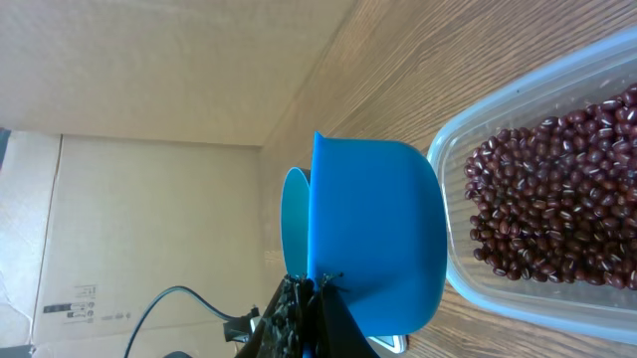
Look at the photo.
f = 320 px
Depth-wise, of the spot at 253,247 and the spot at 206,14, the nearer is the spot at 206,14.
The spot at 334,68 sits 55.6 centimetres from the camera.
The distance of the spot at 590,218 from the spot at 206,14 is about 53.3 centimetres.
The real-world distance between the spot at 469,22 and the spot at 69,50 is approximately 63.3 centimetres.
The photo places the spot at 590,218 at a depth of 16.8 centimetres.
The spot at 69,50 sits 55.6 centimetres from the camera.
